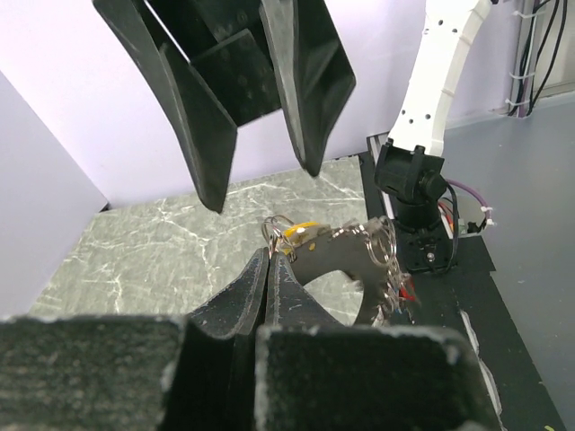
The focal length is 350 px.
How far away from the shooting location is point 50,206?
2.646 ft

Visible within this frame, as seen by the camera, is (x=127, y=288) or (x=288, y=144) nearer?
(x=127, y=288)

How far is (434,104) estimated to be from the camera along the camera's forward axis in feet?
1.432

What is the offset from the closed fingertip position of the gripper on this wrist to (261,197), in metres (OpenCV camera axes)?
(-0.047, -0.062, 0.614)

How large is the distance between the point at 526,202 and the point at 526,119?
0.796 ft

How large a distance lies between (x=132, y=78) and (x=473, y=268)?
2.400ft

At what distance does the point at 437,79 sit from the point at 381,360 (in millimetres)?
472

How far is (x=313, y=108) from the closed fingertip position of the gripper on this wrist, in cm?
7.2

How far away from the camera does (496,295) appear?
44.6 cm

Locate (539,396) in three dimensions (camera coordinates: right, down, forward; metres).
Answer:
(0.260, 0.184, 0.358)

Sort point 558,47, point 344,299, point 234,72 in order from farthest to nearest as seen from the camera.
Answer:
point 558,47 → point 344,299 → point 234,72

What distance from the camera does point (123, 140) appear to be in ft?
2.744

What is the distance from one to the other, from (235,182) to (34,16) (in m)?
0.499

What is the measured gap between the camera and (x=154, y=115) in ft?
2.587

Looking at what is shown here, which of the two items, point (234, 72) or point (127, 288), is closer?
point (234, 72)

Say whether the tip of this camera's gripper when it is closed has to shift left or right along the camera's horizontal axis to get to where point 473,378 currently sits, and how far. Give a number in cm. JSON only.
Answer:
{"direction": "right", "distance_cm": 2.2}

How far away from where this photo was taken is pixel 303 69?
0.158 meters

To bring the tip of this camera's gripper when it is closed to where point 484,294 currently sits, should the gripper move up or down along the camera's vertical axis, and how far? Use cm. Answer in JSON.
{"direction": "down", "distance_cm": 8.2}

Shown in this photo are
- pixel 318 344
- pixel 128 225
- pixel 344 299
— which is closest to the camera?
pixel 318 344

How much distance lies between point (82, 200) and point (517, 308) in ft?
3.103

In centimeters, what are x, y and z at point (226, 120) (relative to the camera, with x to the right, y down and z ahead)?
(-3.6, -5.8, 21.0)

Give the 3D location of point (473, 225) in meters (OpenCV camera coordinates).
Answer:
(0.286, 0.012, 0.535)

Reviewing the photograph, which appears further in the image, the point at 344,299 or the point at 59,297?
the point at 59,297

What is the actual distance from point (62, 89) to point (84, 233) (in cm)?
34.3

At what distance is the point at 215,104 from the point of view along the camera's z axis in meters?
0.202

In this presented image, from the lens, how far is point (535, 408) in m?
0.352

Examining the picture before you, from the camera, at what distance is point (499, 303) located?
1.439 feet
